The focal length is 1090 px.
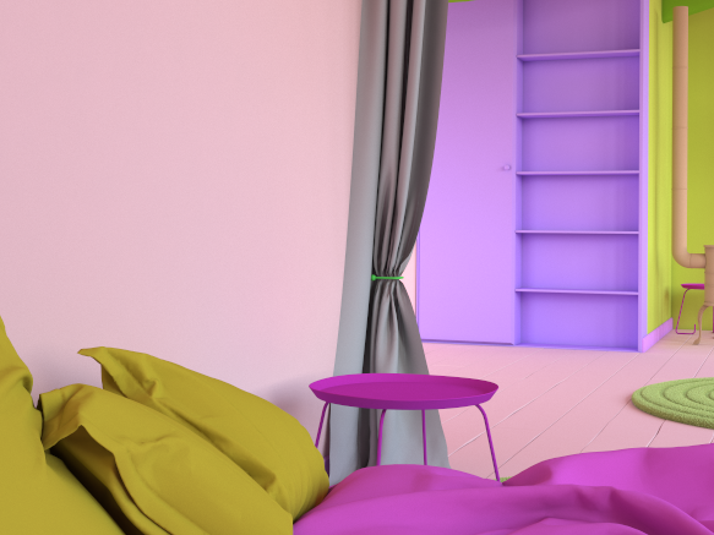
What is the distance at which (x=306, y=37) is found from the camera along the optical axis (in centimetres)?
378

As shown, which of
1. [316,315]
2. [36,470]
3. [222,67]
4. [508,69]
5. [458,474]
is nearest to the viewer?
[36,470]

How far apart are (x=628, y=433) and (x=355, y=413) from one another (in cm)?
160

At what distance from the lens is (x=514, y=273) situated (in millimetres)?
8713

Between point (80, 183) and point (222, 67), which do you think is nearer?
point (80, 183)

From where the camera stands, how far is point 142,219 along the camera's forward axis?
113 inches

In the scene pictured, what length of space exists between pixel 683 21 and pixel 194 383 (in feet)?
24.7

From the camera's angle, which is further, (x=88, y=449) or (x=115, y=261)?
(x=115, y=261)

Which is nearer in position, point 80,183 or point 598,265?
point 80,183

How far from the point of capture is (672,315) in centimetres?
1038

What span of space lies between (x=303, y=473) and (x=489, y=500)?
51 cm

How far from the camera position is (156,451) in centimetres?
189

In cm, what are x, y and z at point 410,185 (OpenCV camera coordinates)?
(21, -33, 431)

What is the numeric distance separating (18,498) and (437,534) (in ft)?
2.67

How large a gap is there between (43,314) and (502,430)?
3064mm

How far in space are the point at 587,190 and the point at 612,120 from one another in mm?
594

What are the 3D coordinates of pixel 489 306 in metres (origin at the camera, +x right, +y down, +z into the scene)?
(1.07, 0.32, 8.77)

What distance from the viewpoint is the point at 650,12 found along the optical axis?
8655 millimetres

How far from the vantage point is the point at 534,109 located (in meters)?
8.83

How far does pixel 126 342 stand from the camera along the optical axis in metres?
2.81

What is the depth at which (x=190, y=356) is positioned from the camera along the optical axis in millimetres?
3108

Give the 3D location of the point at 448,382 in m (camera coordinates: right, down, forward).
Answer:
(0.31, 0.39, 3.67)

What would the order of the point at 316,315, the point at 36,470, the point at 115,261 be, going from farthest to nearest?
the point at 316,315
the point at 115,261
the point at 36,470
